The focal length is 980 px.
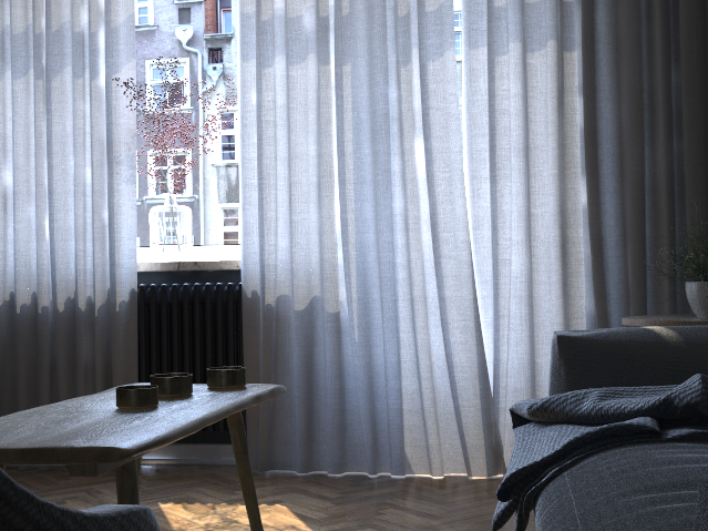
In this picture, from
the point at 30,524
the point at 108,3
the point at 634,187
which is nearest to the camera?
the point at 30,524

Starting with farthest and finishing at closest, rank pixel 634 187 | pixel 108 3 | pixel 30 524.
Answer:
pixel 108 3 → pixel 634 187 → pixel 30 524

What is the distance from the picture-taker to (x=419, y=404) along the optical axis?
3713 millimetres

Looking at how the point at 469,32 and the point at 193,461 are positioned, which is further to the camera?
the point at 193,461

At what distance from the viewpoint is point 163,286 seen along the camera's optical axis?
3.96m

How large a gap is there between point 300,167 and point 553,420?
73.8 inches

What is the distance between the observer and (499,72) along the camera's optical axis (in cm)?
369

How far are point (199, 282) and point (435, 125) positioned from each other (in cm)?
119

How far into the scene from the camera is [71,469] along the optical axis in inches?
45.4

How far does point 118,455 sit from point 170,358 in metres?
2.91

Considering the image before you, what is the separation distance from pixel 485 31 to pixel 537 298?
103 centimetres

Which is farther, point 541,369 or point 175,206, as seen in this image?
point 175,206

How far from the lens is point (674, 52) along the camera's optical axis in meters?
3.65

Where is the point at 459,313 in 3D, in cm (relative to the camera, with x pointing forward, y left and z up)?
(367, -39, -18)

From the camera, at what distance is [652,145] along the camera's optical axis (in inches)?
143

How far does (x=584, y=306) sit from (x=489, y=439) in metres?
0.61

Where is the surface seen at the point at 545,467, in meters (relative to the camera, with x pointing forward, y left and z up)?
(1.92, -0.38, -0.40)

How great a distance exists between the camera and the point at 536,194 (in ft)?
12.0

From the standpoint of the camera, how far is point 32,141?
13.3 ft

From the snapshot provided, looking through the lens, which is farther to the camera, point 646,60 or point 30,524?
point 646,60

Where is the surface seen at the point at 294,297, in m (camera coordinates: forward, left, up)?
(3.80, 0.23, -0.12)

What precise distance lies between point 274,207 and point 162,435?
2.64 metres

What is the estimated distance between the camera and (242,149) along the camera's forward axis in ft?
12.8
